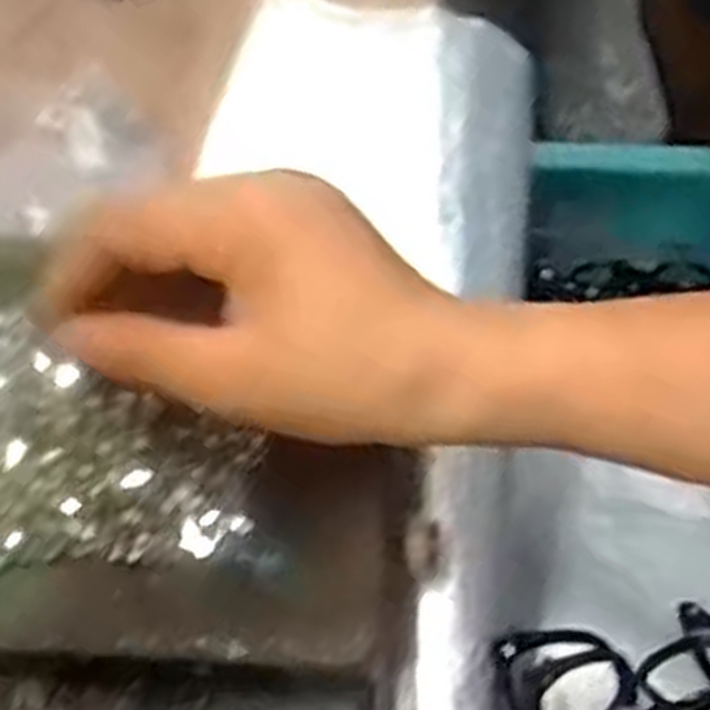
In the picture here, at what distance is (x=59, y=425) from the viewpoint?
0.443 meters

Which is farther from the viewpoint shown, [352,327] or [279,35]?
[279,35]

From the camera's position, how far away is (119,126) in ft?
2.016

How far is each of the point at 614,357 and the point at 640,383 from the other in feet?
0.048

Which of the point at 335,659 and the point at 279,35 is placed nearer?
the point at 335,659

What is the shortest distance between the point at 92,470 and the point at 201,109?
29.0 centimetres

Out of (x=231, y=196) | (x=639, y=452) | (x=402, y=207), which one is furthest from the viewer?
(x=402, y=207)

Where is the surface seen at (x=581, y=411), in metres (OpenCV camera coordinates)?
(0.071, 0.018, 0.388)

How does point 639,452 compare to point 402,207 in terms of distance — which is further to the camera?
point 402,207

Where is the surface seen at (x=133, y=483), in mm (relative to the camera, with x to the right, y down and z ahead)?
(-76, 45, 432)

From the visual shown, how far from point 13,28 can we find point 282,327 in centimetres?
41.4

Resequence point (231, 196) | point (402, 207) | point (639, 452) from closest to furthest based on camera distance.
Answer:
point (231, 196) → point (639, 452) → point (402, 207)

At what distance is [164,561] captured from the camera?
426 mm

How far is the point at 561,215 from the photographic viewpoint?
55.64 inches

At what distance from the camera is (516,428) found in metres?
0.379

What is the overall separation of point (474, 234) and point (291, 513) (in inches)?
7.72

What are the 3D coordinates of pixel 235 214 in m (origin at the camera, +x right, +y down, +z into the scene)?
(-0.033, -0.040, 0.359)

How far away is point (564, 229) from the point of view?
4.705 feet

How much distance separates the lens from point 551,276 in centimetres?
153.8

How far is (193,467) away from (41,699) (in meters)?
0.095

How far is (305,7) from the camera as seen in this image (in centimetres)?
66.2

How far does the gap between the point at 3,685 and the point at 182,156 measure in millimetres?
282

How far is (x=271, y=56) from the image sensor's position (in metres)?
0.659
